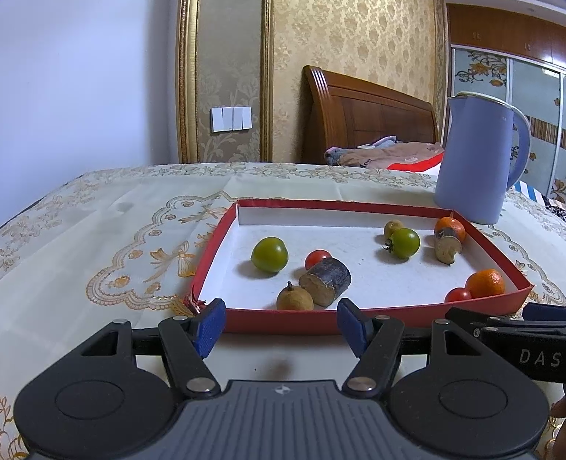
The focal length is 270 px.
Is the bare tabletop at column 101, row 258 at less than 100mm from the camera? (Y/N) N
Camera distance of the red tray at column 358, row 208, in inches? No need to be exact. Around 14in.
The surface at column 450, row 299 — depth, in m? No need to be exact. It's 0.20m away.
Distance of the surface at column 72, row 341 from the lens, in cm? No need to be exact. It's about 16cm away.
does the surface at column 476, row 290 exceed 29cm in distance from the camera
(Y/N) N
